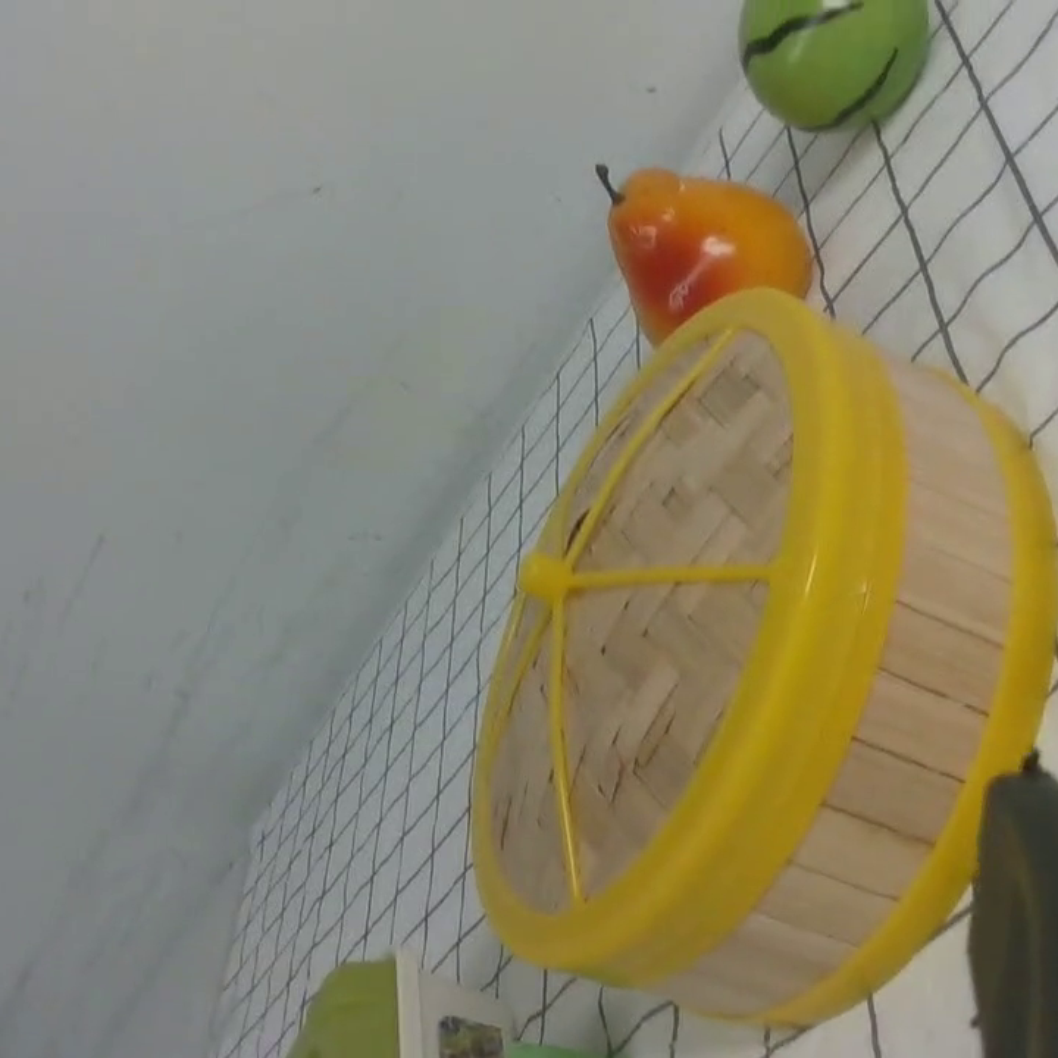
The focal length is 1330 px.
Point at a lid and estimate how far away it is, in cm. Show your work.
Position in the image: (653, 761)
Edge pixels: (595, 975), (785, 295)
Size in the image = sqrt((785 - 595)**2 + (975 - 295)**2) = 706 px
Real size ~ 20.5 cm
Depth = focal length * real size / size in the image = 1330 * 20.5 / 706 = 38.6 cm
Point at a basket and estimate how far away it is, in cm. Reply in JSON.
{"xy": [776, 648], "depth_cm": 33.7}
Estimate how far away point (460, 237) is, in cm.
79.7
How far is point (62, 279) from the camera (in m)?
0.782
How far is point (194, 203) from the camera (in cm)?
76.7
